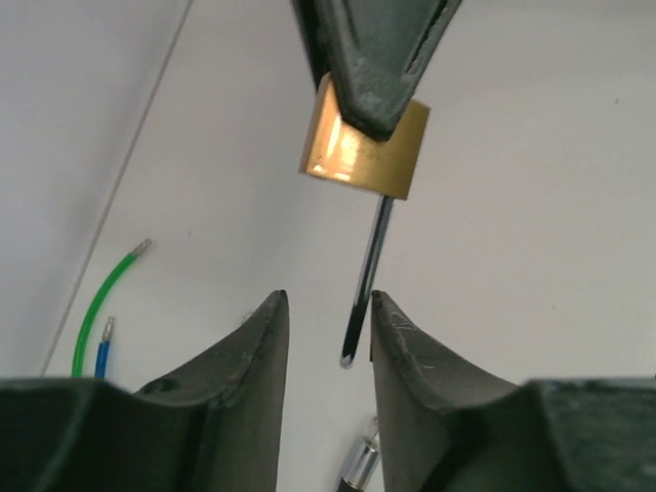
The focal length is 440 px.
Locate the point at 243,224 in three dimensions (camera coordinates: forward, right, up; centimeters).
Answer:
(55.4, -10.6, 2.6)

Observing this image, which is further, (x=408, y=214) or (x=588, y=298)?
(x=408, y=214)

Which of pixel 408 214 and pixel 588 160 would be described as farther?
pixel 408 214

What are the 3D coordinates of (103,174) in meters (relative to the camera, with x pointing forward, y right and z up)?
(0.681, -0.347, 0.110)

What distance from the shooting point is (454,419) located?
0.173ft

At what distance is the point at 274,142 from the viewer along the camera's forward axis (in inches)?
22.27

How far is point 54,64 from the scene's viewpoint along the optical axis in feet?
1.939

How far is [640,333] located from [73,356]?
68.5 cm

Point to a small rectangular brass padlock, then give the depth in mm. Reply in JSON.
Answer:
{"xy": [361, 156], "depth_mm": 107}

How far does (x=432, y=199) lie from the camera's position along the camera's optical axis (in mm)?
453

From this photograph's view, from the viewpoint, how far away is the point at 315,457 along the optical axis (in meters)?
0.441

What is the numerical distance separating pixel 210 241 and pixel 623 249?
1.481 feet

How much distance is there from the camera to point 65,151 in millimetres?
628

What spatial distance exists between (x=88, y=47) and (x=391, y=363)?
0.697 meters

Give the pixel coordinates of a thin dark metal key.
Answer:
[367,269]

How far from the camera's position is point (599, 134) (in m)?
0.397

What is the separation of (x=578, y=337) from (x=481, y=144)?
205 mm

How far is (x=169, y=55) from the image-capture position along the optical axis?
70.8 cm

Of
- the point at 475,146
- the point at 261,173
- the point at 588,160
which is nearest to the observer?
the point at 588,160
